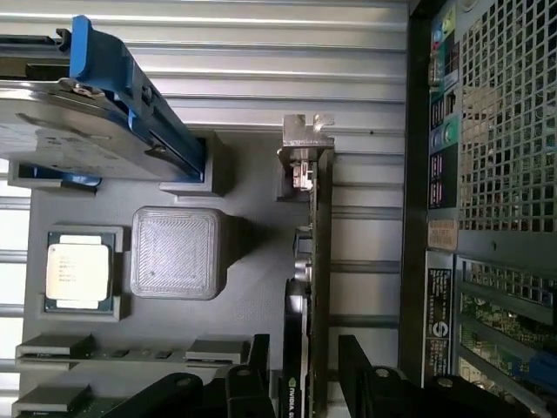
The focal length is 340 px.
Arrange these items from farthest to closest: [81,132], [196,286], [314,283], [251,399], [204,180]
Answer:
[204,180] → [314,283] → [81,132] → [196,286] → [251,399]

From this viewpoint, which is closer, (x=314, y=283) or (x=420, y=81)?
(x=314, y=283)

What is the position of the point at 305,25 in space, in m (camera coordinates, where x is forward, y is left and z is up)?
(0.253, -0.021, 0.139)

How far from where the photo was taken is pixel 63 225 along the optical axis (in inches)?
9.18

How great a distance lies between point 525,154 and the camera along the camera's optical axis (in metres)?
0.139

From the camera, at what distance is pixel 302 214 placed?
241 mm

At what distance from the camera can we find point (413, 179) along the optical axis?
0.229 m

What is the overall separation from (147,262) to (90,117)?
5.3cm

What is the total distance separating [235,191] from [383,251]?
0.373ft

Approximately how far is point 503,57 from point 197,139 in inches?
6.41

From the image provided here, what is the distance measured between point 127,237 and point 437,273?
8.32 inches

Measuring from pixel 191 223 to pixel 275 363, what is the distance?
16.9 centimetres

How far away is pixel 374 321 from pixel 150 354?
15.6 cm

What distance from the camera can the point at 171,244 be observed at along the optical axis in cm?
10.3

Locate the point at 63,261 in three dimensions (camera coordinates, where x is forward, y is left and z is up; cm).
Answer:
(22.6, 14.2, -3.2)

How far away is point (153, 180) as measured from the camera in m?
0.237

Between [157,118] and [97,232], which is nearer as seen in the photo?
[157,118]

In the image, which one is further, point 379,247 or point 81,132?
point 379,247

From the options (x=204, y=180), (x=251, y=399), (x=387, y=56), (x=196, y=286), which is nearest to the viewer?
(x=251, y=399)

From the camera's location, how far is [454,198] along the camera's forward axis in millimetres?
194

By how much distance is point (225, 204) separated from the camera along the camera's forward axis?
0.795ft

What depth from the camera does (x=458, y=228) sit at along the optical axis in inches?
7.43

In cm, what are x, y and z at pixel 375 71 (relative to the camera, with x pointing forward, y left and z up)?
(25.0, -7.2, 10.4)
